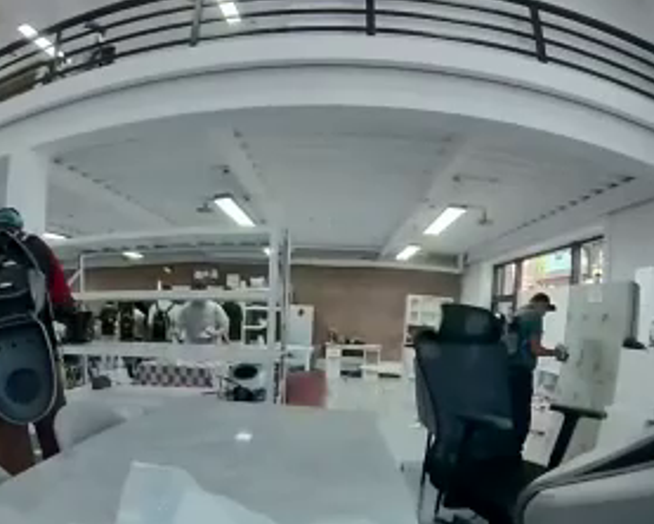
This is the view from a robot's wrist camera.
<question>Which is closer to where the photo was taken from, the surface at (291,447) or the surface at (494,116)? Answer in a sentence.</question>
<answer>The surface at (291,447) is nearer the lens.</answer>
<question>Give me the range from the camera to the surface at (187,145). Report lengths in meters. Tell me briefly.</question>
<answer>About 3.55m.</answer>
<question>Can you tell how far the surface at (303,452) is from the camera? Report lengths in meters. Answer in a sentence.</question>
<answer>That's 0.67m.</answer>
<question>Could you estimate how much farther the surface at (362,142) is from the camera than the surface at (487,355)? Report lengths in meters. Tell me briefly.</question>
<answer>About 2.06m.</answer>
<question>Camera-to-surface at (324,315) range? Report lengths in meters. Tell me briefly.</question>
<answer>Roughly 5.73m from the viewpoint.</answer>
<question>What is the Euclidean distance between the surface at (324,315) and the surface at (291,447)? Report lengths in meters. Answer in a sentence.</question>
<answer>I get 5.05m.</answer>
